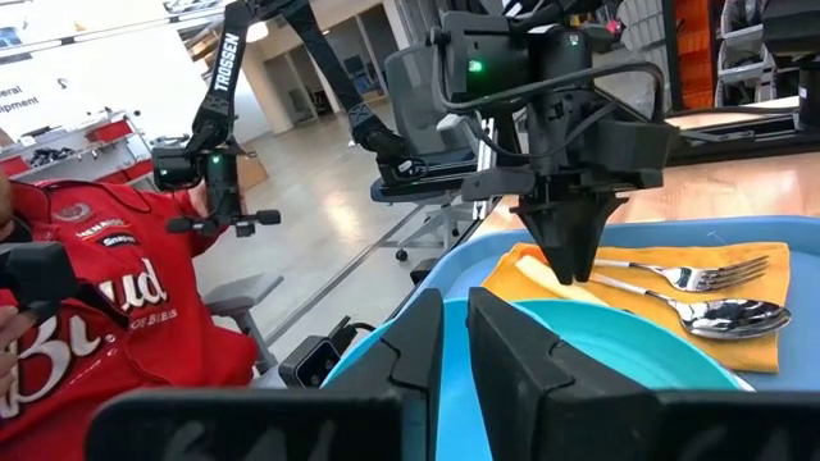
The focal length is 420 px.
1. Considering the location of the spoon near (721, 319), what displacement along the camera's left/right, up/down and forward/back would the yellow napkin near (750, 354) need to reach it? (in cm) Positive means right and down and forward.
(-0.3, -1.8, 2.0)
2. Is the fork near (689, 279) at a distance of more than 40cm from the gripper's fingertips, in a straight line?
nope
